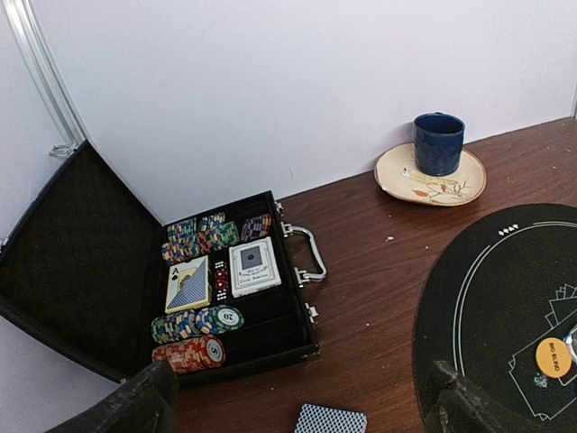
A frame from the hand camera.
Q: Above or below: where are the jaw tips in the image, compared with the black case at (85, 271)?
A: below
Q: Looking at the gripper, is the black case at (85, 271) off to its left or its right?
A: left
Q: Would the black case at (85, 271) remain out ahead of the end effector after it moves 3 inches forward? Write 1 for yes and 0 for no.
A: 1
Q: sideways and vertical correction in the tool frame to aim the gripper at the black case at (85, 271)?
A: 9.9 inches to the left and 3.3 inches down
